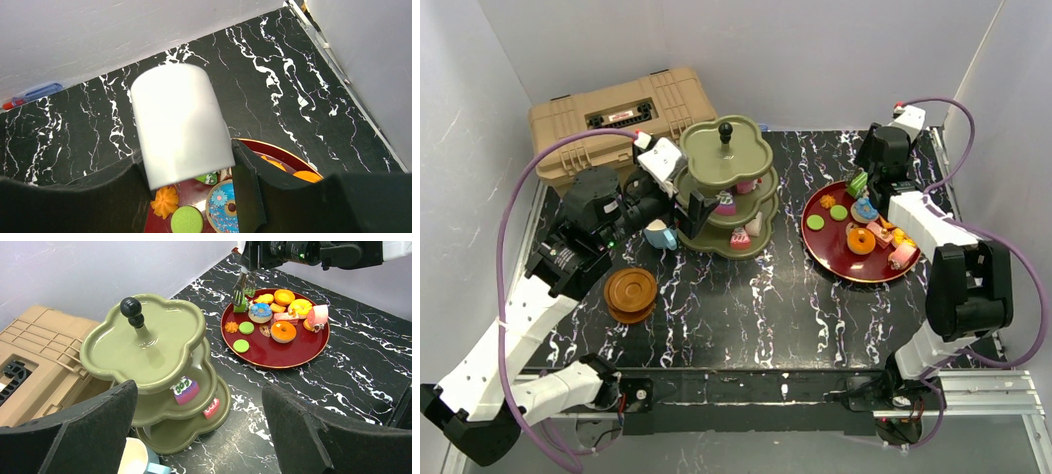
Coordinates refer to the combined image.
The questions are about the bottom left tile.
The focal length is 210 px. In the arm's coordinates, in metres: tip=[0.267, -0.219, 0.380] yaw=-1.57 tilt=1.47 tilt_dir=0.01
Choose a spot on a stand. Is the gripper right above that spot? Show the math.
Stand: pixel (145, 343)
Going straight down, the gripper lands at: (218, 462)
Error right in the picture ~ -0.102 m
Error up in the picture ~ 0.142 m
Picture right, in the arm's axes = (cos(yaw), sin(yaw)) = (cos(-1.57), sin(-1.57)) = (0.001, -1.000)
Picture up, in the arm's axes = (-sin(yaw), cos(yaw)) = (1.000, 0.001)
Move = error right * picture right + error up * picture up = -0.102 * (0.001, -1.000) + 0.142 * (1.000, 0.001) = (0.142, 0.102) m
New position = tip + move = (0.267, -0.219) + (0.142, 0.102) = (0.409, -0.117) m
Length of the move = sqrt(0.142**2 + 0.102**2) = 0.175 m
Lined up (within 0.02 m)? 0.175 >= 0.02, so no
